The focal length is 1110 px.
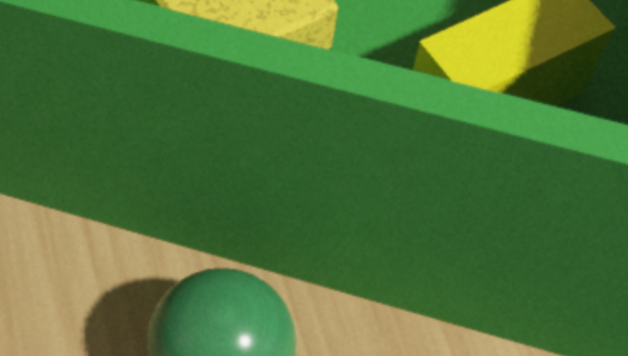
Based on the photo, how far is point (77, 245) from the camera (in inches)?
16.09

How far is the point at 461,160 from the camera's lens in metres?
0.320

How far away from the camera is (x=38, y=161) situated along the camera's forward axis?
0.388 m

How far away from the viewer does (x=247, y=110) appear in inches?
12.89

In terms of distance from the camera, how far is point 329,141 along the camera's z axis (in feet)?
1.081

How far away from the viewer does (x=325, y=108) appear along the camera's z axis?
1.038ft

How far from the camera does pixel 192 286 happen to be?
0.355 meters

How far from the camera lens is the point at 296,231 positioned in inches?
14.96
